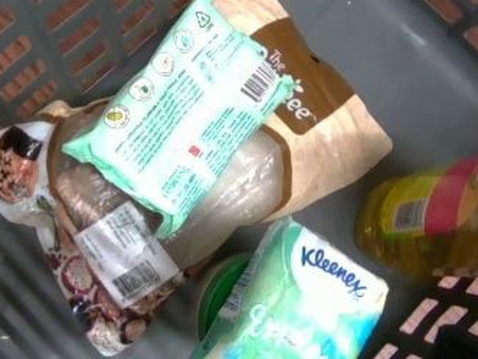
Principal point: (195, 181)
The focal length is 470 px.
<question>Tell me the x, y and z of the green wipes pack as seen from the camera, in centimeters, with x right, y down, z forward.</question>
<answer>-0.7, -3.8, 24.9</answer>
